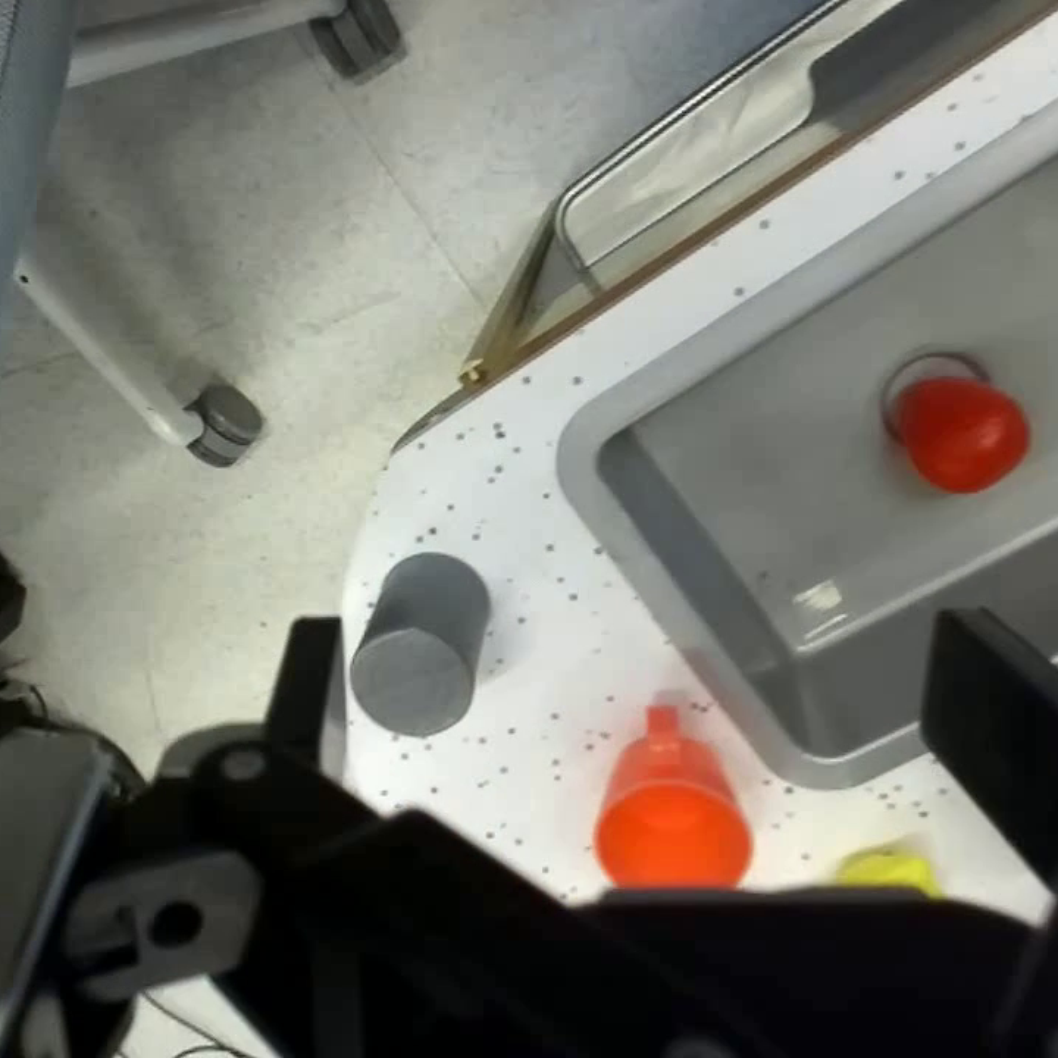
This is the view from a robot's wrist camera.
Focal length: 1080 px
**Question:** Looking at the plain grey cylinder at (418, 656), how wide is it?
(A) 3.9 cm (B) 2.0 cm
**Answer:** A

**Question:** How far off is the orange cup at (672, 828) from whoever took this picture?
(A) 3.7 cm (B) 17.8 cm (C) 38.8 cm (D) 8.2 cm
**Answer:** C

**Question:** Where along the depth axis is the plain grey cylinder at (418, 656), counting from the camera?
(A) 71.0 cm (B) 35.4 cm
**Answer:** B

